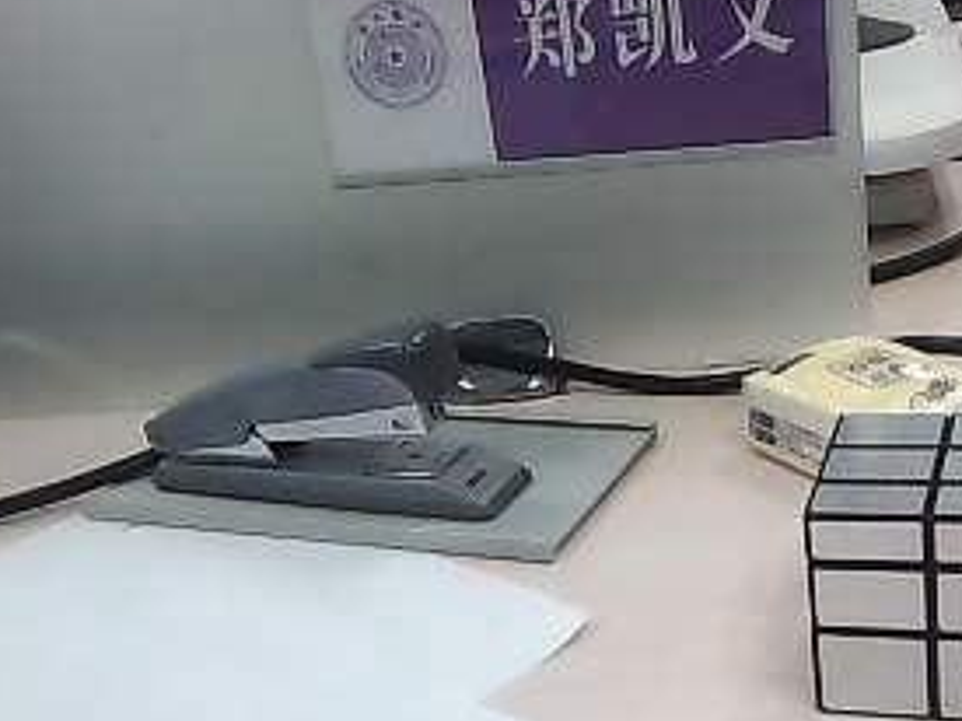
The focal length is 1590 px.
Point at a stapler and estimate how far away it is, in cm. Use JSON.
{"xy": [323, 428], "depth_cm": 52.0}
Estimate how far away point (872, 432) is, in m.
0.41
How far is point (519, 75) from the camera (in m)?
0.55
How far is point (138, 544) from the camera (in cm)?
53.2
